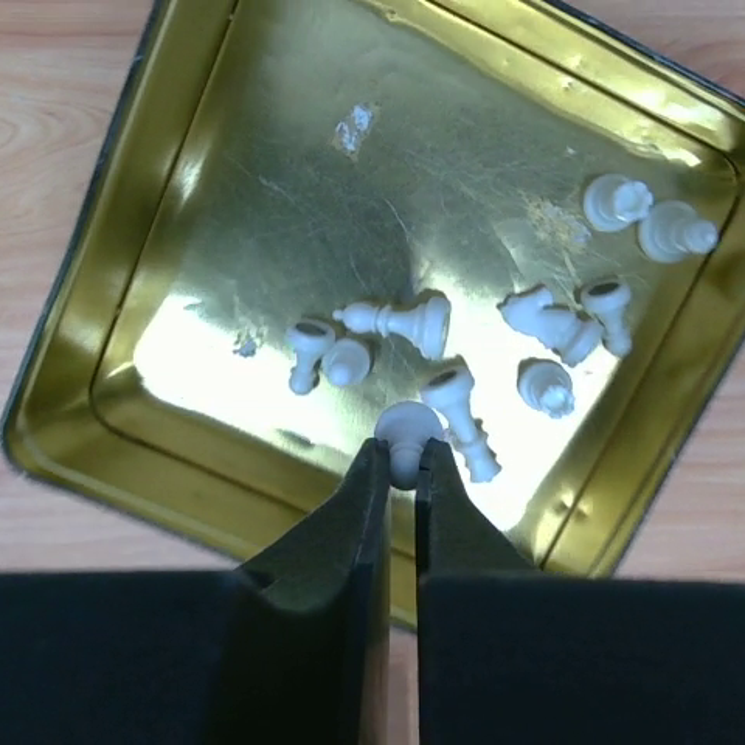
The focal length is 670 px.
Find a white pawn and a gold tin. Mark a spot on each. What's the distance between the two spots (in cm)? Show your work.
White pawn: pixel (418, 325), depth ≈ 21.4 cm
Gold tin: pixel (359, 143), depth ≈ 21.1 cm
Difference across the image ≈ 6.0 cm
Depth difference = 21.4 - 21.1 = 0.3 cm
Distance = √(difference across the image² + depth difference²) = √(6.0² + 0.3²) = 6.0 cm
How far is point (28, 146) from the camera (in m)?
0.213
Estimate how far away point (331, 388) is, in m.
0.227
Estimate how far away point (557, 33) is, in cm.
18.4
